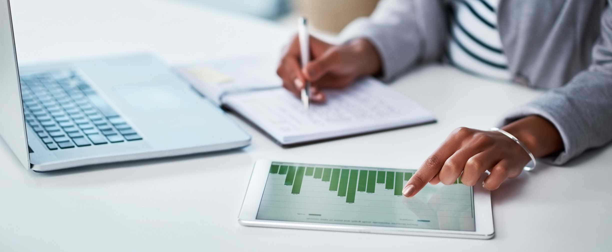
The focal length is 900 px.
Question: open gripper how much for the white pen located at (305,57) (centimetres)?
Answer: 1.0

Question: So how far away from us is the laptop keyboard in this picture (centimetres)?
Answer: 90.9

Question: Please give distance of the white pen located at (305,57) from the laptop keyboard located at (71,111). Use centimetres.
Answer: 26.6

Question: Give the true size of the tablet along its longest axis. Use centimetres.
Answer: 21.1

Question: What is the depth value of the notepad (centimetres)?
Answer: 93.7

